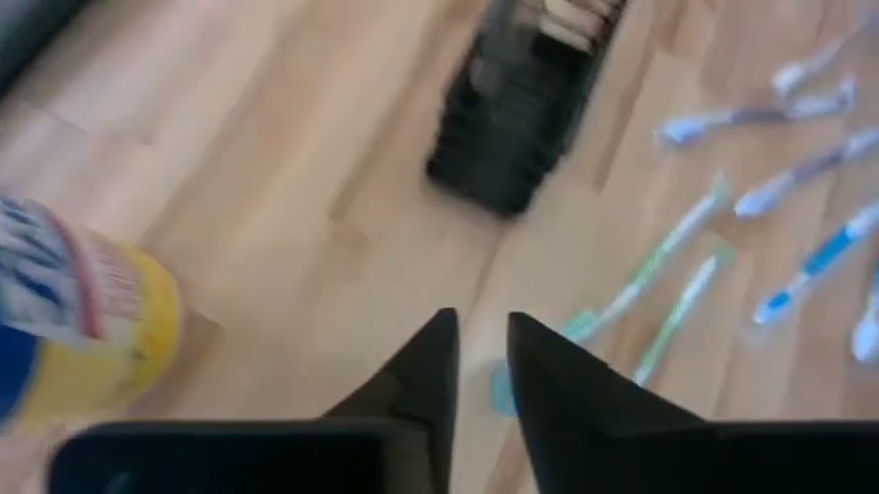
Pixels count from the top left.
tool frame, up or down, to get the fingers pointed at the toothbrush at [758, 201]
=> down
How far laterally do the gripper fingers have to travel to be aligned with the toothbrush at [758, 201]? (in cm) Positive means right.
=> +28.0
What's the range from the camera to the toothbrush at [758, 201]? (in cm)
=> 40.6
